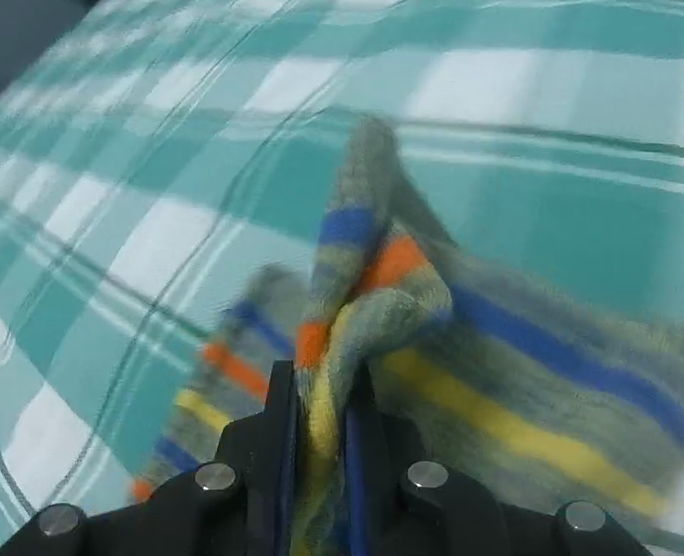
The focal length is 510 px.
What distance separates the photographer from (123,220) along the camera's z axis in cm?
38.4

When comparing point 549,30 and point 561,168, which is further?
point 549,30

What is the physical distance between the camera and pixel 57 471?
0.898ft

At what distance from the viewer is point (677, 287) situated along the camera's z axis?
17.5 centimetres

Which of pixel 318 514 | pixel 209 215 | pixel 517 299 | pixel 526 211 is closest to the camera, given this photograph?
pixel 318 514

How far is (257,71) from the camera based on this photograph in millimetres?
435

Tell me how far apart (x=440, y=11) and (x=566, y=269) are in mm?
269

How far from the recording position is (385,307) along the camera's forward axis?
0.112 m

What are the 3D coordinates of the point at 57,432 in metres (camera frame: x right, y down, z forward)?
(-0.187, 0.107, 0.291)

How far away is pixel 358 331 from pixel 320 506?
0.130 ft

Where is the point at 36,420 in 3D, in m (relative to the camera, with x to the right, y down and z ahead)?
(-0.215, 0.105, 0.305)

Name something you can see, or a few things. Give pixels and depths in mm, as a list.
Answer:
- sweater (517, 389): 143 mm
- bed (641, 8): 270 mm

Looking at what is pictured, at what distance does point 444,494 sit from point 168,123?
45.7 cm

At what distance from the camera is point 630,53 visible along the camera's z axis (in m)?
0.250

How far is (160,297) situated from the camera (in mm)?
312

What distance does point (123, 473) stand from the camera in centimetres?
25.3

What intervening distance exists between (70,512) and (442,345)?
12.1cm

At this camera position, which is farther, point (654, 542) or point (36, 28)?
point (36, 28)
